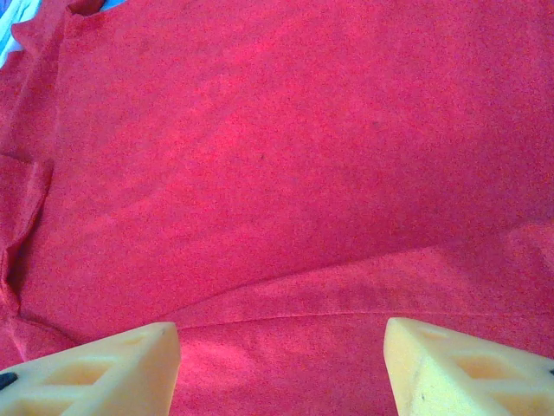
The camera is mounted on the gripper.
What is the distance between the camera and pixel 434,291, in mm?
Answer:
About 130 mm
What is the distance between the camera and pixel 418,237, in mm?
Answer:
About 138 mm
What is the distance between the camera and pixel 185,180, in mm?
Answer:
About 213 mm
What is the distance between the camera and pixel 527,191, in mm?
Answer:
About 123 mm
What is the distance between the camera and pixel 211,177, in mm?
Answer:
About 203 mm
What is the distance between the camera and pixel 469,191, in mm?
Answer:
About 133 mm
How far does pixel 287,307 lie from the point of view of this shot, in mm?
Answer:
About 157 mm
